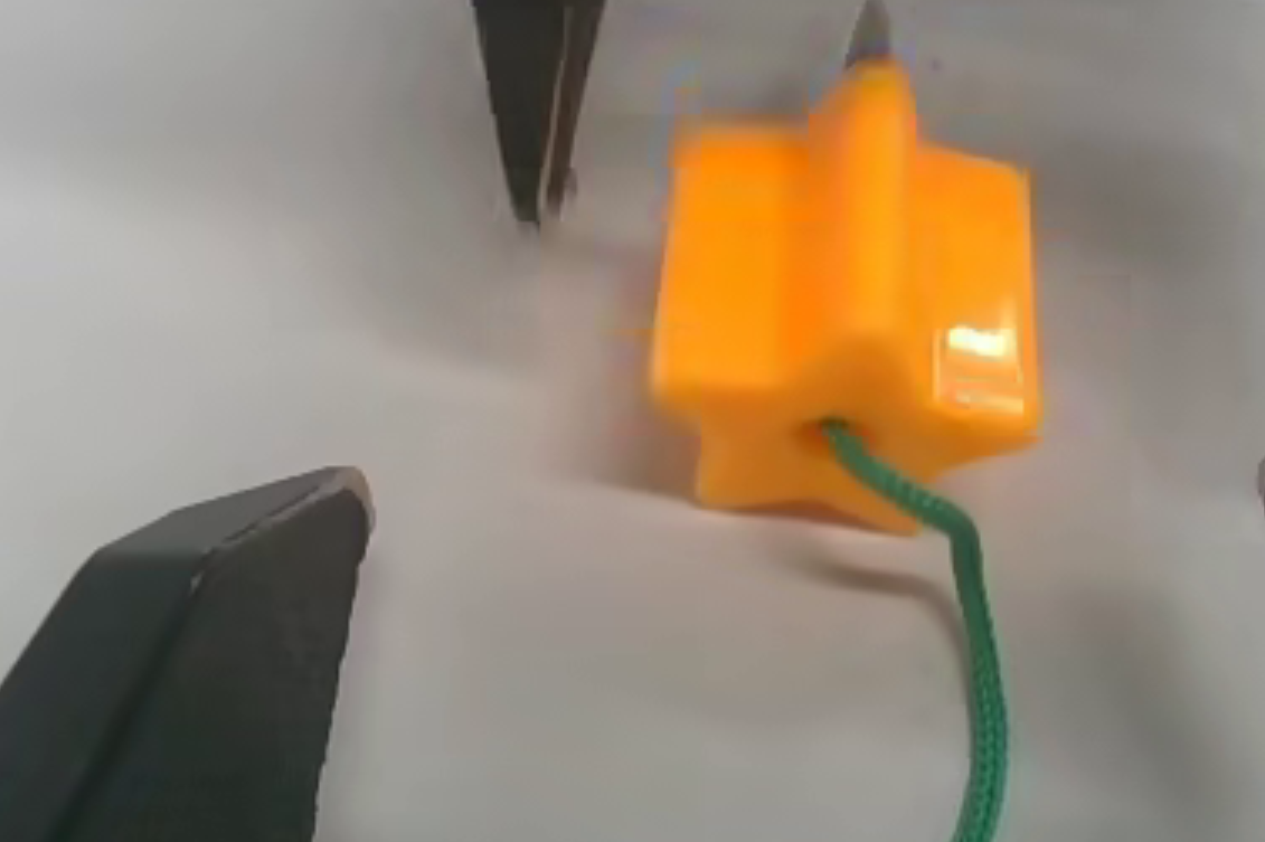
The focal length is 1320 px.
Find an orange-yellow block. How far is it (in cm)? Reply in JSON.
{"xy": [847, 263], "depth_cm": 10.4}
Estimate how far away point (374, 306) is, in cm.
13.1
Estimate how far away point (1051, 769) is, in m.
0.111
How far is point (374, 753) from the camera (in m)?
0.106
